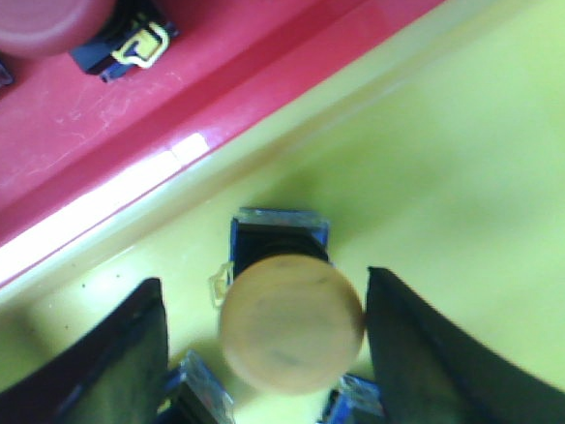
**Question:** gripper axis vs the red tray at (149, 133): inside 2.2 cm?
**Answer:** no

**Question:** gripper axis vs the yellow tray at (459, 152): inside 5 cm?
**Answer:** no

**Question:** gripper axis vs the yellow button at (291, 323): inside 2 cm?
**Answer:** yes

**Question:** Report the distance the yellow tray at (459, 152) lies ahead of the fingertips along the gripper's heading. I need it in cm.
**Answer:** 8.8 cm

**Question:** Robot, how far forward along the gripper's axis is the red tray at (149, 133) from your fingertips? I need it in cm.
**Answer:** 6.6 cm

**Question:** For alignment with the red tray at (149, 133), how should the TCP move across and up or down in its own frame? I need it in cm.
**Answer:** left by 4.3 cm, up by 2.7 cm

